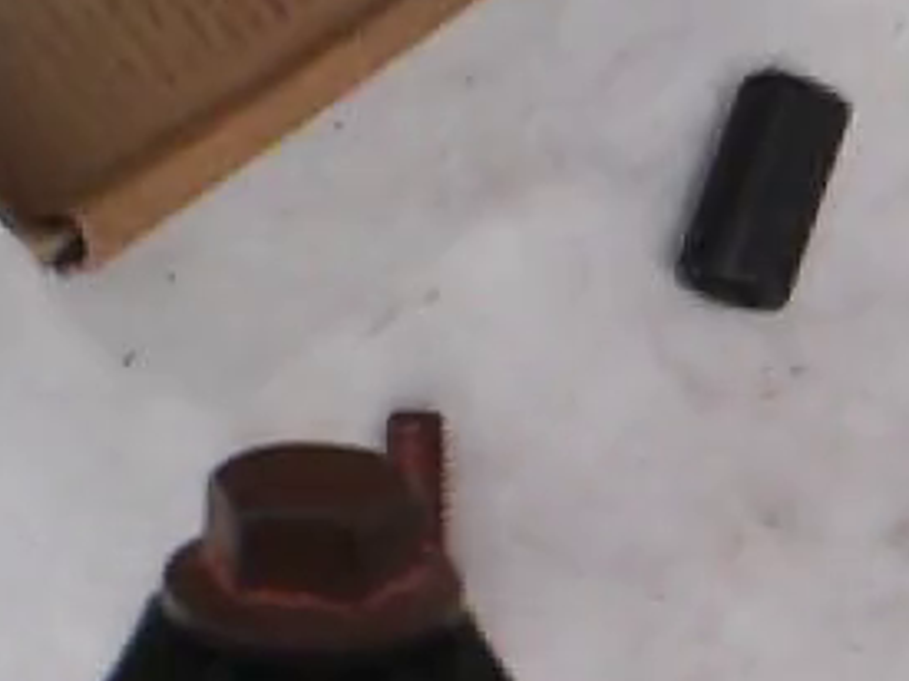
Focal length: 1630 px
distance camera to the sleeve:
25 centimetres.
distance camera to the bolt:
10 centimetres.
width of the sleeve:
2 centimetres.
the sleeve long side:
4 centimetres.
